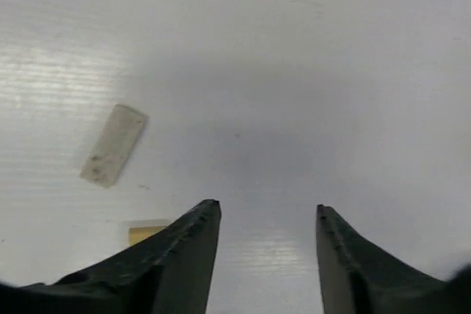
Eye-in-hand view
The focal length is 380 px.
The object referred to as the small off-white block at column 126, row 123 is roughly 56 millimeters long.
Seen from the camera, the small off-white block at column 126, row 123 lies at a depth of 261 millimeters.
